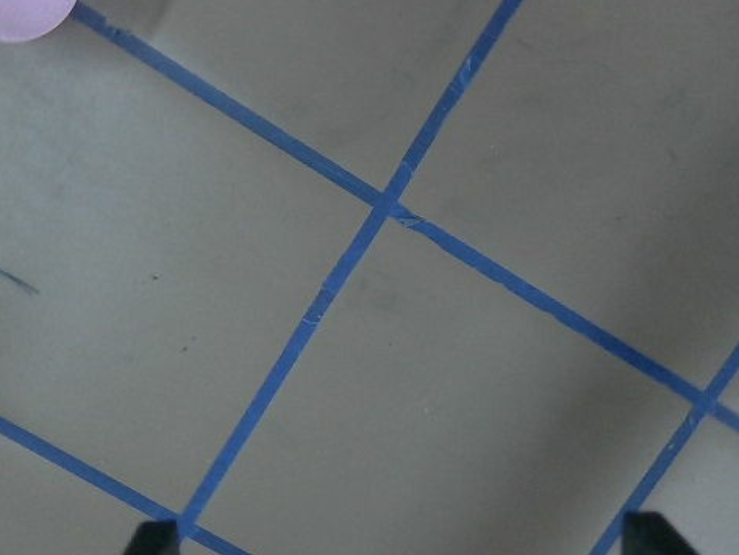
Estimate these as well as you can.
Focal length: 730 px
Seen from the camera, the spot at (228, 91) lies at a depth of 0.42m.
From the lens, the spot at (374, 463) is about 0.46m away.
Measured from the camera, the spot at (135, 363) is 0.44m away.
